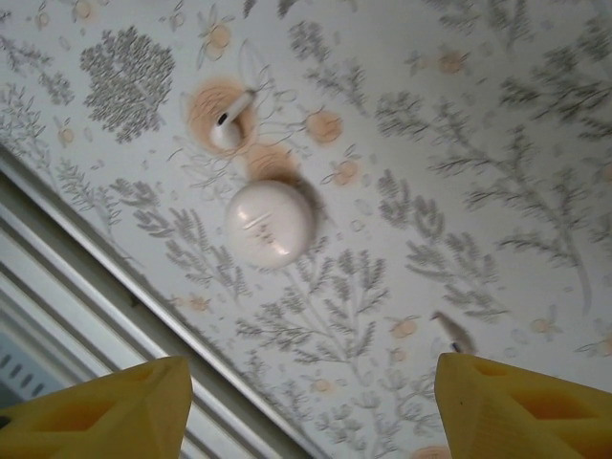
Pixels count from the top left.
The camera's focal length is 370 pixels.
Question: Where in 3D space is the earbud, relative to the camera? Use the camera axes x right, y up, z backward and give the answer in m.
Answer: -0.041, 0.057, -0.196

